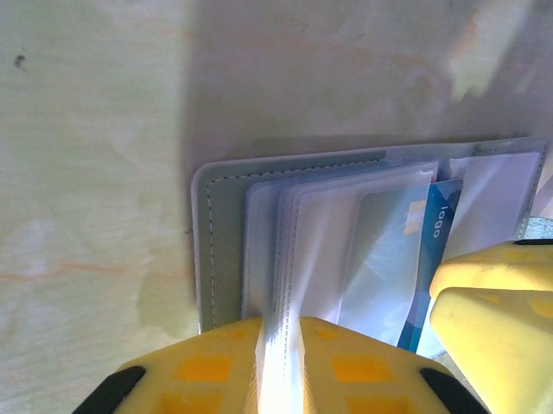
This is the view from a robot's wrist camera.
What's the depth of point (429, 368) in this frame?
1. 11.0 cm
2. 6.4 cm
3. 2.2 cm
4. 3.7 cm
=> 2
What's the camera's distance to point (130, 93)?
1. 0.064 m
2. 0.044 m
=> 1
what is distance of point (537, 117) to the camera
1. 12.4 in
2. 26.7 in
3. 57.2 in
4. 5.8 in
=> 4
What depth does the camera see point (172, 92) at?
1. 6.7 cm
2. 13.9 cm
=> 1
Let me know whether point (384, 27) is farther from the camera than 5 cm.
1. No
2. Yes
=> 2
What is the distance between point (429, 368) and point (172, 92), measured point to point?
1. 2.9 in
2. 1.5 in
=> 1
